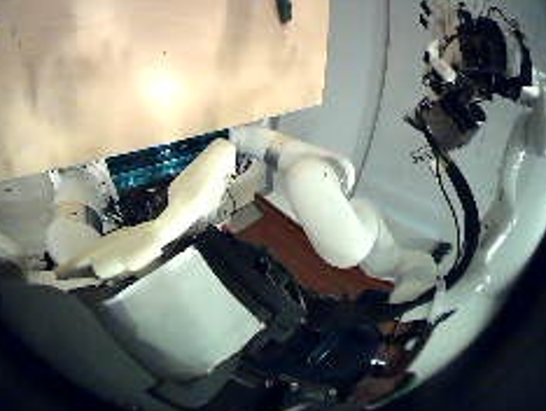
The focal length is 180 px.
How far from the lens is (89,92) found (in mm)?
148

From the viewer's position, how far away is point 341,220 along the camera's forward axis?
0.288 metres

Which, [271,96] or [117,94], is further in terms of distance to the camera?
[271,96]

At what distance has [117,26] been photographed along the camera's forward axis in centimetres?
10.3

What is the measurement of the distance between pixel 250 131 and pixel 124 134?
31.1cm

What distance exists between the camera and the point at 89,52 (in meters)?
0.104

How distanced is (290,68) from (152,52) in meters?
0.393

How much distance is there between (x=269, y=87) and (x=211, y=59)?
0.197 metres

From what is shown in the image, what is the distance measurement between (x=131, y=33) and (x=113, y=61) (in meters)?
0.058

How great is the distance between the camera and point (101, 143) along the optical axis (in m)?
0.218

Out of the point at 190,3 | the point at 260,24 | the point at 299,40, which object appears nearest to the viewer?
the point at 190,3

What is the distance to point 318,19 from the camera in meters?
0.360

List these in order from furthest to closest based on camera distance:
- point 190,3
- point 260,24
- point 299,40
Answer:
1. point 299,40
2. point 260,24
3. point 190,3

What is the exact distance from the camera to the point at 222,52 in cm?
25.1

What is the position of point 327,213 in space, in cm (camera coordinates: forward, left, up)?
(29.5, -8.5, -1.7)

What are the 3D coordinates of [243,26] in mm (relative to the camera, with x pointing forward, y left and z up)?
(236, 54, 366)

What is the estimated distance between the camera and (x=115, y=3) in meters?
0.070

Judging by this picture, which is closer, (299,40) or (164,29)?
(164,29)

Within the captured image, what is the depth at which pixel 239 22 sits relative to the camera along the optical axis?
0.222m

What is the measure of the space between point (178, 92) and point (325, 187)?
321mm

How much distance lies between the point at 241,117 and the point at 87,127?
1.120 feet

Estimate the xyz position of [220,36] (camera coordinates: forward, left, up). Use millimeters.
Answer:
(222, 101, 317)

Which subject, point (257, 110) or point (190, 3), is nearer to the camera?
point (190, 3)
